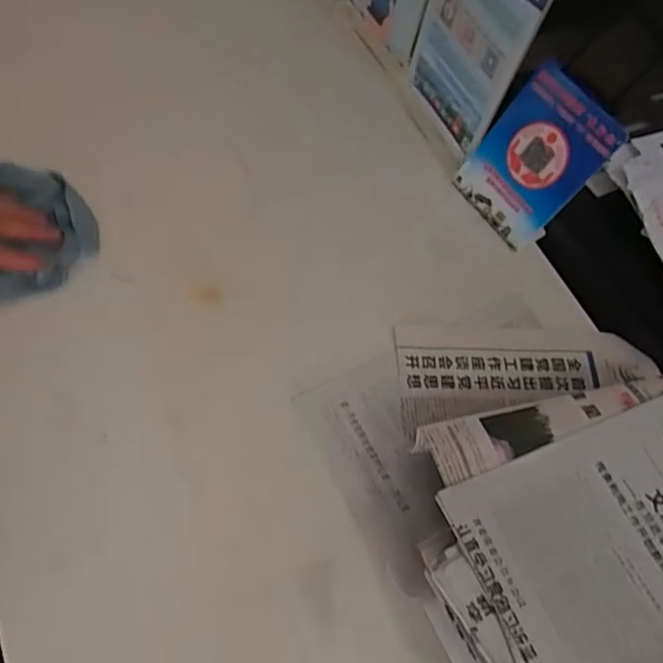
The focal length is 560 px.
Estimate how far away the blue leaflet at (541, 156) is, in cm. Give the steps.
Opposite edges: (589, 97), (481, 217)
True size: about 17.0 cm
Apparent size = sqrt((589 - 481)^2 + (217 - 97)^2) = 161 px
Distance from the camera = focal length * true size / apparent size = 560 * 17.0 / 161 = 59.1 cm
